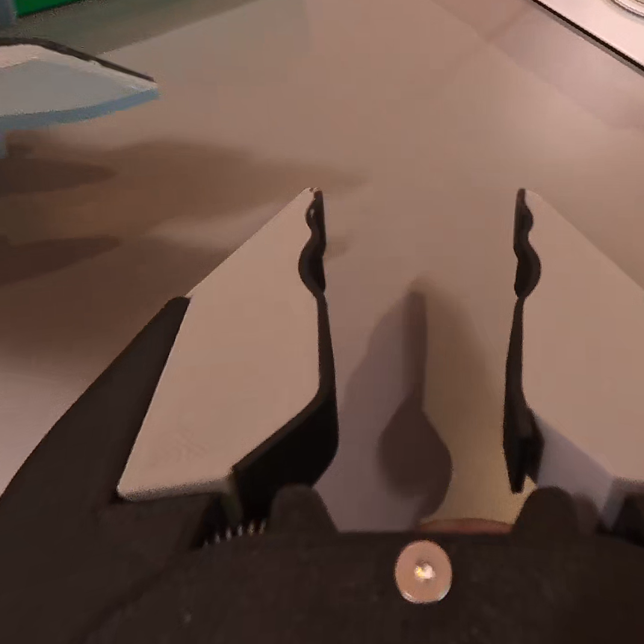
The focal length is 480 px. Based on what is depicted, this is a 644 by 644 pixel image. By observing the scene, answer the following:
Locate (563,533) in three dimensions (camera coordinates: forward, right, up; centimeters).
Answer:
(5.7, 2.9, -2.4)

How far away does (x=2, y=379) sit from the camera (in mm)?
192

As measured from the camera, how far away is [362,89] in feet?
0.811

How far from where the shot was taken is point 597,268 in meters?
0.090

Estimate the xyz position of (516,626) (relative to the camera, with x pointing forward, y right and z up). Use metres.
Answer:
(0.049, 0.019, -0.028)

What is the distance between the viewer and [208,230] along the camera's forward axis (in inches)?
8.39

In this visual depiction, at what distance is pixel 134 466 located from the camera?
74 millimetres

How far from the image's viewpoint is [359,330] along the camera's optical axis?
191mm

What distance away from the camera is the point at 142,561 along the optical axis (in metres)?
0.065

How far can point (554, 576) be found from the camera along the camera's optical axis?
2.00 inches

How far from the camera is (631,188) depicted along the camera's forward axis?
212mm
